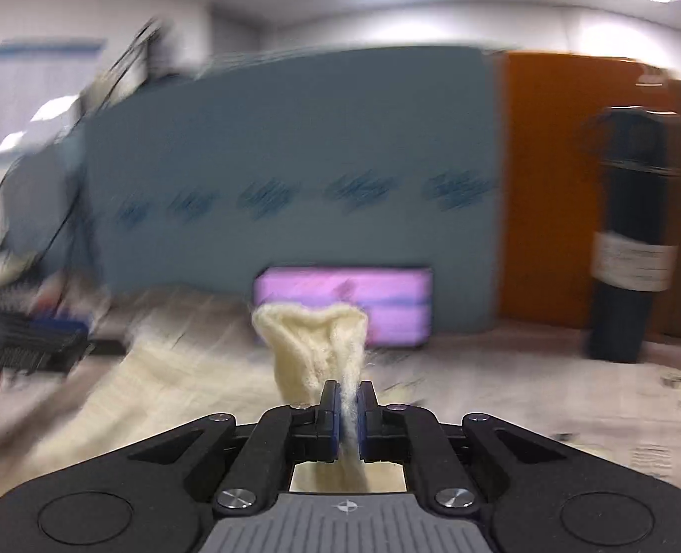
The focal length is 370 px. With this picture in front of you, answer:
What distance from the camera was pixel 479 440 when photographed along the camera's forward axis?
0.072m

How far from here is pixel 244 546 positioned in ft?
0.142

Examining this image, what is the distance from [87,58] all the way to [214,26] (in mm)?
1433

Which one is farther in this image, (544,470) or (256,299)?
(256,299)

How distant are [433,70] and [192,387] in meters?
0.314

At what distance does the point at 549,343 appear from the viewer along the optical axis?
11.82 inches

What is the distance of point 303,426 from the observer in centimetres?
8.8

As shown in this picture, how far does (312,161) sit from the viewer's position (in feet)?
1.032

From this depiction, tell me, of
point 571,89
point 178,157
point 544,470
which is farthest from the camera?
point 178,157

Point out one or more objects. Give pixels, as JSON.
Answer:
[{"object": "sweater", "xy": [315, 344]}]

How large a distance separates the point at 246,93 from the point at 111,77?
310mm

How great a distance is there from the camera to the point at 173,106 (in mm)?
321

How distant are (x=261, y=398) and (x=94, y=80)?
534 millimetres

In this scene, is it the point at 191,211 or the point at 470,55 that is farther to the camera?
the point at 191,211

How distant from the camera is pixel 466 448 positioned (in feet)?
0.253

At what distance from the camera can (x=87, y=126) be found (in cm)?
34.8

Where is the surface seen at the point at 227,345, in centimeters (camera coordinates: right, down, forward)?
(-11.2, 6.7, 35.3)

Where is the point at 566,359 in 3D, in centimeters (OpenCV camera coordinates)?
(19.3, 6.8, 27.0)
